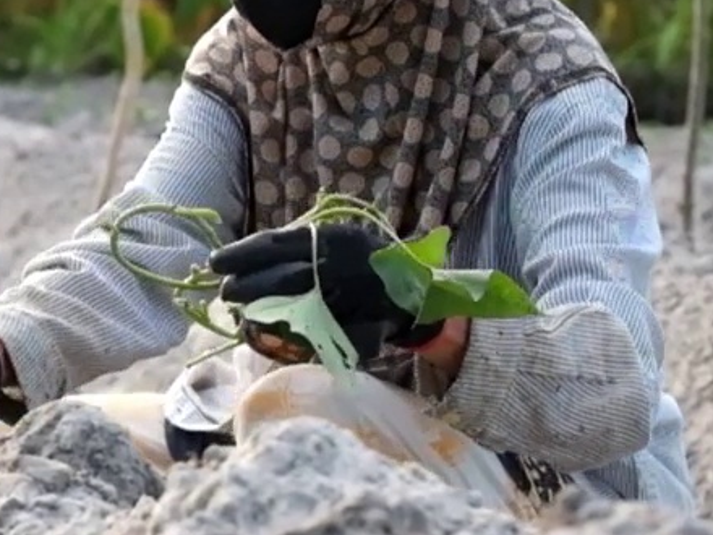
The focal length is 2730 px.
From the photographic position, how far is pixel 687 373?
5769 mm

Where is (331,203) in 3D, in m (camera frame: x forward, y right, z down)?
(2.84, -0.03, -0.07)

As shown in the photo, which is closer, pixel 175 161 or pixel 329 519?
pixel 329 519

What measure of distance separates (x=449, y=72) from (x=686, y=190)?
3947mm

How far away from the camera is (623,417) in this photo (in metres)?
2.93

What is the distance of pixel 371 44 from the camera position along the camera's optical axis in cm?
330

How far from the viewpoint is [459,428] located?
2.99 metres

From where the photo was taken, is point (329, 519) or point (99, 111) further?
point (99, 111)

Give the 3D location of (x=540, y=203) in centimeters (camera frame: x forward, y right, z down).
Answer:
(312, 21, -7)

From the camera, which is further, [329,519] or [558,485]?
[558,485]

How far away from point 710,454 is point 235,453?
3376mm

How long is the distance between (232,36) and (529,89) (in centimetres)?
46

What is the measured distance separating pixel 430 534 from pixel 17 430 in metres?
0.69

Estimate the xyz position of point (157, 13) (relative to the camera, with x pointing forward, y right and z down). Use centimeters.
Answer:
(1372, -100, -128)

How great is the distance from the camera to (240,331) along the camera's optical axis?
2791 millimetres

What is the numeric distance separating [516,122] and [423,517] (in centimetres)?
127

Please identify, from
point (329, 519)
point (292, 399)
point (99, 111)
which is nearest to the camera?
point (329, 519)

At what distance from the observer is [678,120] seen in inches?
573

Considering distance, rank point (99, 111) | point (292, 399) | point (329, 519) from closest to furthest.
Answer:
point (329, 519) < point (292, 399) < point (99, 111)

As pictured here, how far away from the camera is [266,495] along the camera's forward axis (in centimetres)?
206

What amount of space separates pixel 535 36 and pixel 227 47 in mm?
453

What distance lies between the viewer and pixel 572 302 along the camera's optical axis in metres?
2.95

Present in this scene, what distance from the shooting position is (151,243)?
338 centimetres
